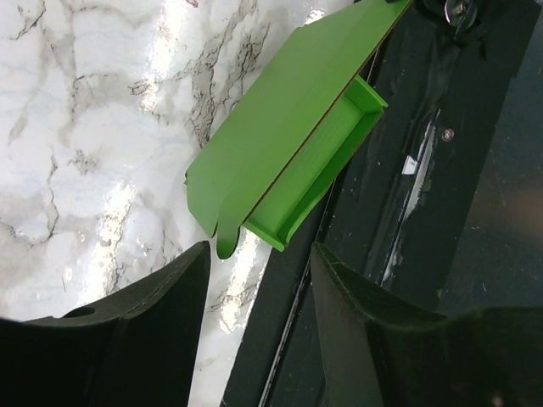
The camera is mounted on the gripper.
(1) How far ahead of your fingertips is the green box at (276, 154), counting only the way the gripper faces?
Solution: 1.7cm
